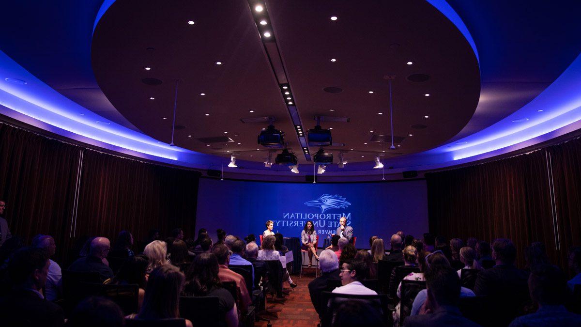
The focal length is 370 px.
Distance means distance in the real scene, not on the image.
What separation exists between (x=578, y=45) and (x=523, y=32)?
0.85m

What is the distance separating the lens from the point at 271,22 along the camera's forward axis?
12.8 ft

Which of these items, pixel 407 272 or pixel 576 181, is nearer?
pixel 407 272

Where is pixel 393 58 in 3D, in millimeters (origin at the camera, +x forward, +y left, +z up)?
(4668, -1298, 1319)

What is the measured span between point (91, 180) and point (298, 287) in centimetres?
594

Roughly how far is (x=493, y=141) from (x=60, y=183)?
37.0 ft

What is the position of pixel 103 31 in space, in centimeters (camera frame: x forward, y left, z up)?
(406, 205, 145)

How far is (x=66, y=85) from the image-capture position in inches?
251

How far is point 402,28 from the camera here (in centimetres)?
396

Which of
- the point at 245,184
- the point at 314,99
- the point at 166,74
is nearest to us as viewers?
the point at 166,74

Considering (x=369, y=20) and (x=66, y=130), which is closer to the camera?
(x=369, y=20)

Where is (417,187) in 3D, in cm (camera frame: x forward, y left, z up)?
(1298, -446, -83)

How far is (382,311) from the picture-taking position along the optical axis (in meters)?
3.12

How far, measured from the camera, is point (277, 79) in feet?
17.8

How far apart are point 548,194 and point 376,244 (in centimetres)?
459

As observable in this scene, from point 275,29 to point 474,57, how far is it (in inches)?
96.3

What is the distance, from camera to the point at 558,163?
7902mm

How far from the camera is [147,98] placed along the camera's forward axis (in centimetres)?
623

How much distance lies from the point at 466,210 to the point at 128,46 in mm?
10323

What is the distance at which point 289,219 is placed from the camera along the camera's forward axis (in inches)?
552

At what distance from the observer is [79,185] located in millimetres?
9203

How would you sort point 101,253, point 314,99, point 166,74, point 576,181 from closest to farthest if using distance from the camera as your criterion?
point 101,253
point 166,74
point 314,99
point 576,181
